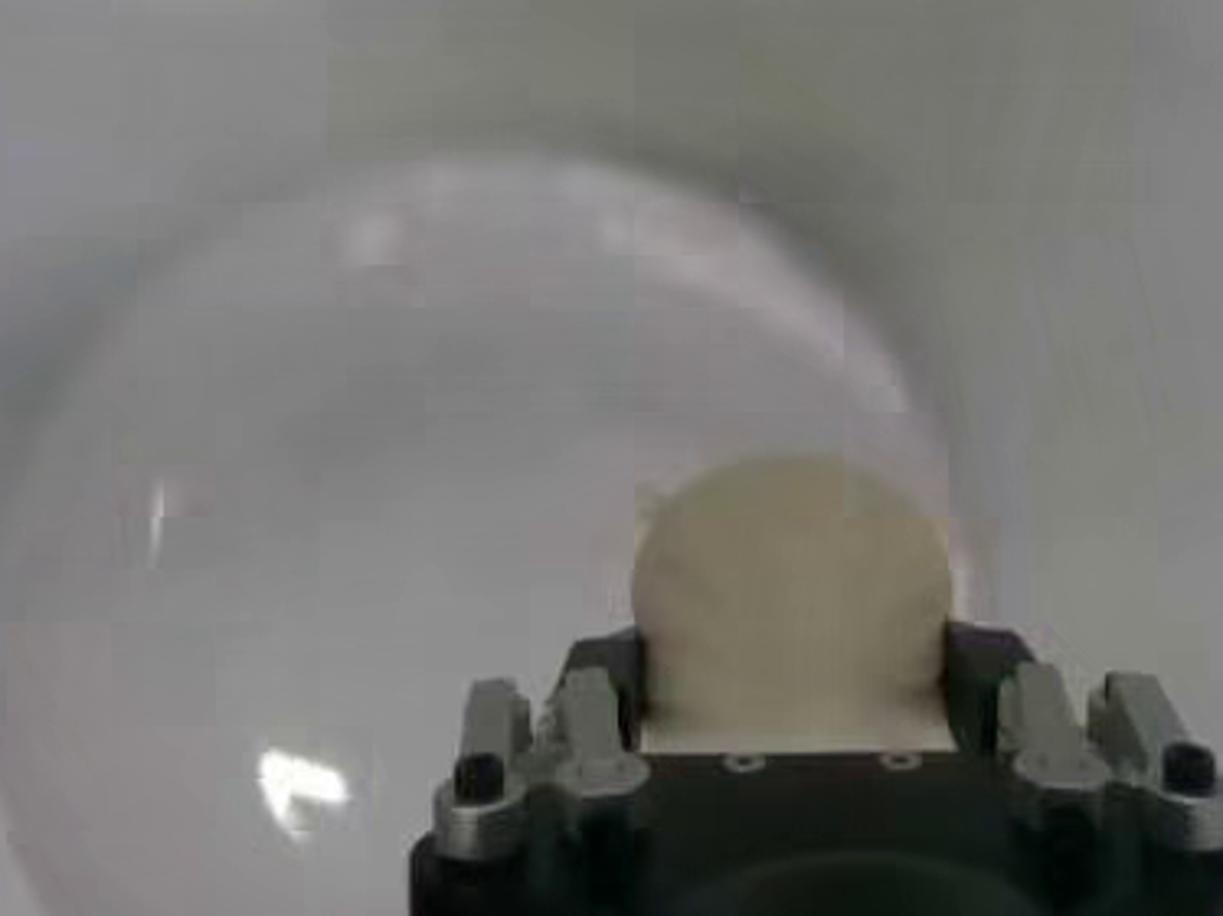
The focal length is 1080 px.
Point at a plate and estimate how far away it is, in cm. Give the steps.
Location: (279, 603)
Edge pixels: (21, 859), (748, 220)
Size in the image = √((748 − 21)² + (859 − 220)²) = 968 px
Actual size ≈ 30.5 cm
Distance from the camera = focal length × actual size ÷ size in the image = 1080 × 30.5 ÷ 968 = 34.0 cm
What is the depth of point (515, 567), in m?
0.368
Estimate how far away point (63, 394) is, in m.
0.343
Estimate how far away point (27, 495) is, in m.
0.319
